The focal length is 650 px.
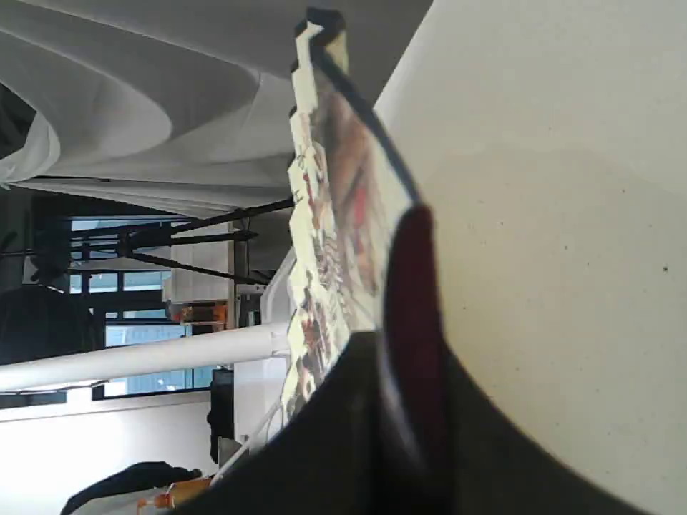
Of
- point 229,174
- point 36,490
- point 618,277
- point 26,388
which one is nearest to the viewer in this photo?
point 618,277

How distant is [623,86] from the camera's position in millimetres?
170

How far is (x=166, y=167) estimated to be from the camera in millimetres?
2621

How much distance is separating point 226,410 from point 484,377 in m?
3.228

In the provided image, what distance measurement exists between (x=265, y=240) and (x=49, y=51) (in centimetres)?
113.9

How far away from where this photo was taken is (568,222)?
195 millimetres

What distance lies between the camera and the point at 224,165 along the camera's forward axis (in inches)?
104.01

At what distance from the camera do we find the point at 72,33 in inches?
70.35

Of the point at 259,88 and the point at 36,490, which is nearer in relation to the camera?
the point at 259,88

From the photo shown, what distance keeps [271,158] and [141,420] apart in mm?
1860

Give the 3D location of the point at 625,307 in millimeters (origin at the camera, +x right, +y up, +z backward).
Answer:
(75, -13, -169)

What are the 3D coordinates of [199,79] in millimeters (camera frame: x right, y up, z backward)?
(-459, 569, -2089)

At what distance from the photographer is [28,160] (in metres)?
2.540

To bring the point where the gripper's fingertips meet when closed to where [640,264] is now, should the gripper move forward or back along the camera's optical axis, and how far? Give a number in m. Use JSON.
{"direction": "forward", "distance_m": 0.041}

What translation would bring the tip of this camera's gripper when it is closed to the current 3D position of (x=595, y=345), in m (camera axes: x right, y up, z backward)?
(0.063, -0.002, -0.061)

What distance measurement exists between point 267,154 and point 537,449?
8.386ft

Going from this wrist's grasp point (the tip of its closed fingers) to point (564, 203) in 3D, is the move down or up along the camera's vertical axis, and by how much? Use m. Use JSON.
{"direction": "up", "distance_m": 0.040}

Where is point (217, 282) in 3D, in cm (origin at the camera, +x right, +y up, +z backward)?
(-55.7, -10.7, -293.3)

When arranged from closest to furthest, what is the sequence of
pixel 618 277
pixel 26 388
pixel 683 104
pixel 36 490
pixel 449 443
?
pixel 449 443 < pixel 683 104 < pixel 618 277 < pixel 26 388 < pixel 36 490

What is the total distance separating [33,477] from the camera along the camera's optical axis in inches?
141.67

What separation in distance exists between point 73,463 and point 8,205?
3288mm

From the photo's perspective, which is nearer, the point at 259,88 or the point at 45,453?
the point at 259,88

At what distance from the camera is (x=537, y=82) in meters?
0.213

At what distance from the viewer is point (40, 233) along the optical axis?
5775mm

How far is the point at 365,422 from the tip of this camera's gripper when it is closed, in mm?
39

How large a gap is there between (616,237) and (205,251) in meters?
2.799

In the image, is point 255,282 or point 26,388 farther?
point 255,282
